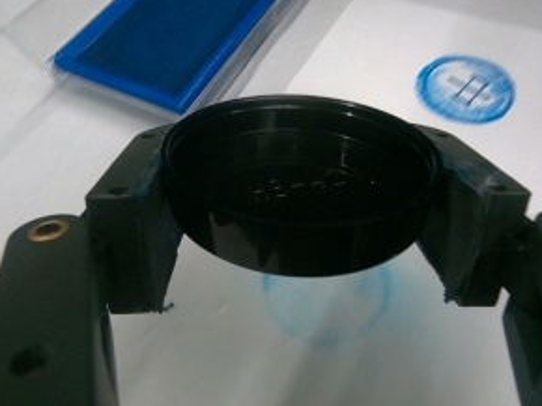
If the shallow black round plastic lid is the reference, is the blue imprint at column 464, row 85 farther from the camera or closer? farther
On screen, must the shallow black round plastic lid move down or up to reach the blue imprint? up
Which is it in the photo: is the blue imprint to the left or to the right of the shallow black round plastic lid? right
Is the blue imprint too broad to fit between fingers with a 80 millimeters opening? no
